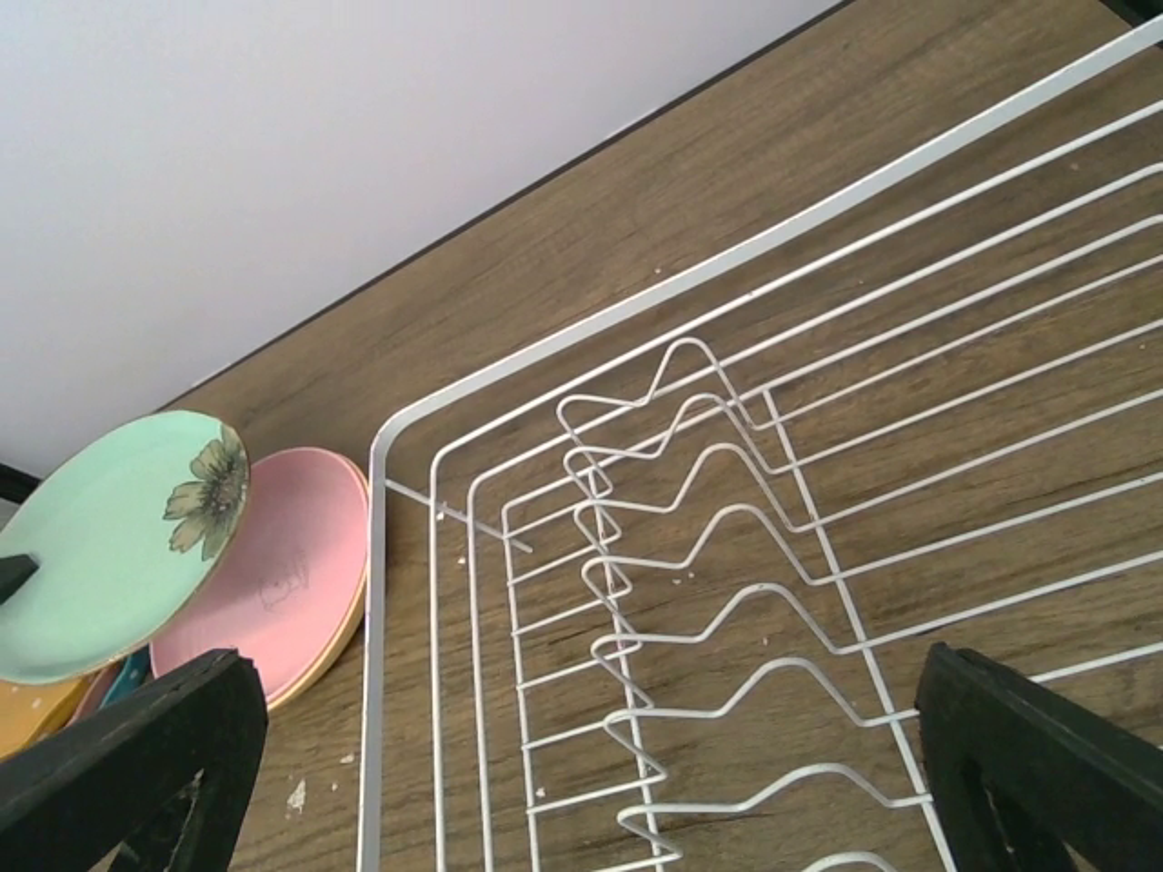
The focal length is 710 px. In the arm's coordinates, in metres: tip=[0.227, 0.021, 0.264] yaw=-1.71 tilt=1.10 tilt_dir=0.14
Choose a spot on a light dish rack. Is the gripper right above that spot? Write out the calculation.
Light dish rack: at (720, 535)
Going straight down, the gripper lands at: (892, 836)
Offset right in the picture ≈ -0.055 m
Offset up in the picture ≈ 0.144 m
Picture right, in the arm's axes = (cos(yaw), sin(yaw)) = (cos(-1.71), sin(-1.71)) = (-0.139, -0.990)
Picture up, in the arm's axes = (-sin(yaw), cos(yaw)) = (0.990, -0.139)
Move = offset right · picture right + offset up · picture up = -0.055 · (-0.139, -0.990) + 0.144 · (0.990, -0.139) = (0.150, 0.034) m
Goal = tip + move = (0.227, 0.021) + (0.150, 0.034) = (0.377, 0.055) m
Distance to move = √(0.150² + 0.034²) = 0.154 m
Lined up (within 0.02 m)? 0.154 ≥ 0.02, so no
